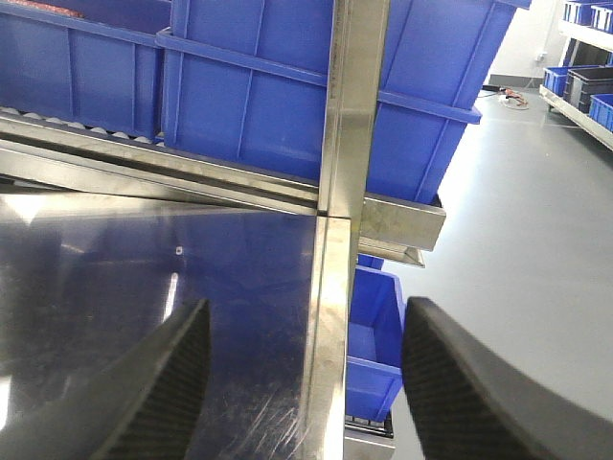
Ranking the surface at (191, 206) and the surface at (104, 265) by distance from the camera, which comes out farther?
the surface at (191, 206)

Guess how far the surface at (142, 429) is from the lens.
74 millimetres

Compare the surface at (355, 327) with the surface at (345, 174): which one is closer to the camera?
the surface at (345, 174)

